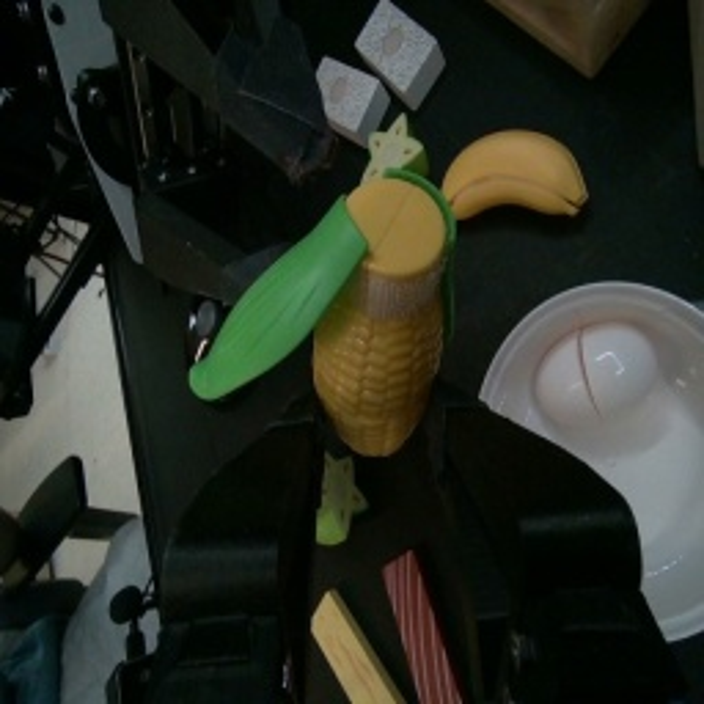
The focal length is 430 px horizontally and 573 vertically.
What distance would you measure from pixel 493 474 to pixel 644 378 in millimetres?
162

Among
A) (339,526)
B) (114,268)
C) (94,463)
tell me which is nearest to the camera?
(339,526)

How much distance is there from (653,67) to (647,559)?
20.9cm

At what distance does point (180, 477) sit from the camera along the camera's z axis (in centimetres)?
42.7

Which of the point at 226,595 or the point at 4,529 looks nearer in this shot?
the point at 226,595

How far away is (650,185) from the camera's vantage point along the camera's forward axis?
0.241m

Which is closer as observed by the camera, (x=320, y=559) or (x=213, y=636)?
(x=213, y=636)

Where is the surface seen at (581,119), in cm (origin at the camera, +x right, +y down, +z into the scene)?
(14.3, -10.9, 27.0)

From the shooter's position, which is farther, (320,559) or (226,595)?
(320,559)

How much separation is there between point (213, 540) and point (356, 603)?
245 mm

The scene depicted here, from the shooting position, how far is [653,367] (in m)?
0.205

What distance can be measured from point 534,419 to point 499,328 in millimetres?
55

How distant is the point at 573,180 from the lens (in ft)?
0.811

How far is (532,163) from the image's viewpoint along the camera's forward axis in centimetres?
25.4

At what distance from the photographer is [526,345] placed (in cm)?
22.1

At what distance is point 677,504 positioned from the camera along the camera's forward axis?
0.673 ft

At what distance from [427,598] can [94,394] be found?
2.001 metres

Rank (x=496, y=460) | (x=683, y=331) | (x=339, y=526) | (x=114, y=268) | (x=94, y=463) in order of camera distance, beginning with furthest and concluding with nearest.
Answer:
(x=94, y=463)
(x=114, y=268)
(x=339, y=526)
(x=683, y=331)
(x=496, y=460)

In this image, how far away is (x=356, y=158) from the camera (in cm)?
37.1

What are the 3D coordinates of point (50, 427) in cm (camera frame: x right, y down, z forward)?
(-146.3, 27.9, 205.8)

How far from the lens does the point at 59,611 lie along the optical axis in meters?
0.690

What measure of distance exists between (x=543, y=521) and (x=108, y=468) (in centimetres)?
194.2

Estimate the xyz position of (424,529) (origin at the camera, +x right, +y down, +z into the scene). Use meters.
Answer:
(0.045, 0.086, 0.276)
